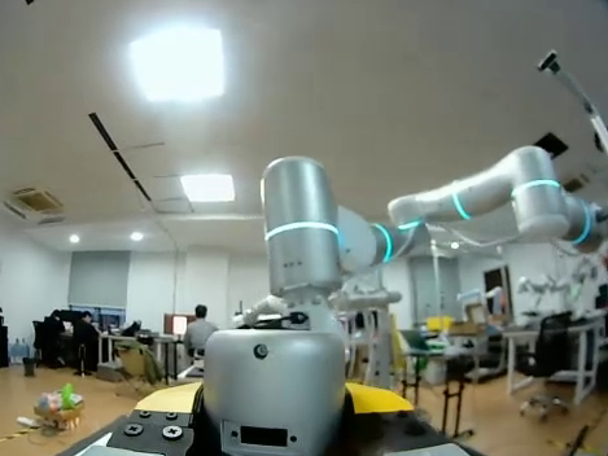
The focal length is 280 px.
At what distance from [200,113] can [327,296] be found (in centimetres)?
218.7

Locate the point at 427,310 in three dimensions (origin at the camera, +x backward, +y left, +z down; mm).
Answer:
(-4341, -2199, 1368)

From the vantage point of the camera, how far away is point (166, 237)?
4.332 metres

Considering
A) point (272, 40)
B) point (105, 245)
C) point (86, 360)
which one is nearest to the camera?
point (272, 40)

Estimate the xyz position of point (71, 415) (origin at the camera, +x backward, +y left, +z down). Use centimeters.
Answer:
(-124.1, 192.3, 148.3)

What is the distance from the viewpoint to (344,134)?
2468mm

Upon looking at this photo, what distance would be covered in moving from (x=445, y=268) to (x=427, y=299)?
0.727 meters

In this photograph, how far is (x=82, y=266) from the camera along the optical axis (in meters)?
4.171

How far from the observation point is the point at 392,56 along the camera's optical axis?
1585 mm

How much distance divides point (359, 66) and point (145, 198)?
9.907 feet

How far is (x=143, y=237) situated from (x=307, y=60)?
401.5 centimetres

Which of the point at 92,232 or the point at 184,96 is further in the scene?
the point at 92,232

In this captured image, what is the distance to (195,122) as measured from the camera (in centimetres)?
213.2

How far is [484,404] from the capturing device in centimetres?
198.6

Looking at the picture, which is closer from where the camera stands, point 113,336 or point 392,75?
point 392,75

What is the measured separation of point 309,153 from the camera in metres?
2.750

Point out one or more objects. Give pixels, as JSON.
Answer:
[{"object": "probe", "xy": [272, 446]}]

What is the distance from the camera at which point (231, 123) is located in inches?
87.62
